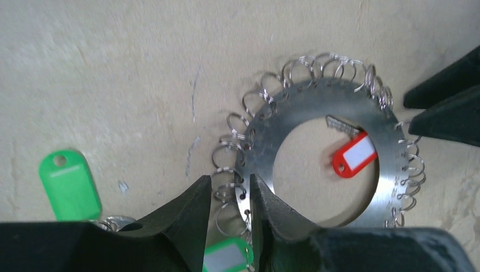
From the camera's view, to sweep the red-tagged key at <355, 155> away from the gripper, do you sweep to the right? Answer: Yes.
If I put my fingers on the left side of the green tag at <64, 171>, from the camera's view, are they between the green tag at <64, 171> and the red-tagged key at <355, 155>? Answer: No.
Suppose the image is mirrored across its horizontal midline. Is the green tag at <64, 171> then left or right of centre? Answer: Left.
